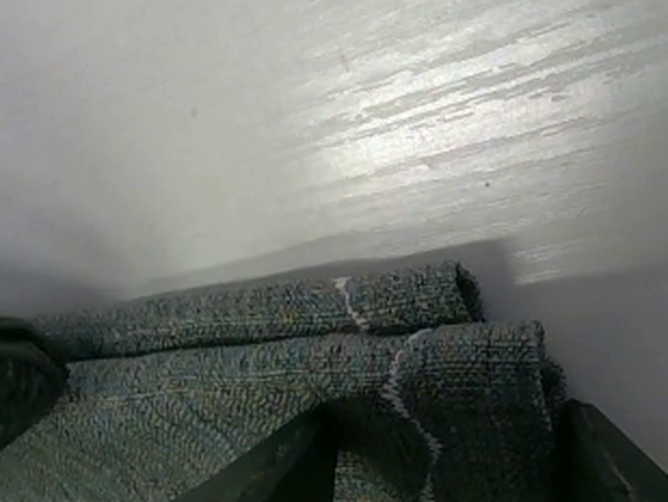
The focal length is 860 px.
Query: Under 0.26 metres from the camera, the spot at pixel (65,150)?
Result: Yes
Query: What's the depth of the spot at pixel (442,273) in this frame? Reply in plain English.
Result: Around 0.140 metres.
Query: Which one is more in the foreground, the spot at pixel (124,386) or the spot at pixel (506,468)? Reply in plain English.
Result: The spot at pixel (506,468), it seems.
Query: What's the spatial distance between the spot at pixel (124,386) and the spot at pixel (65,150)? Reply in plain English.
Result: Roughly 0.048 metres.
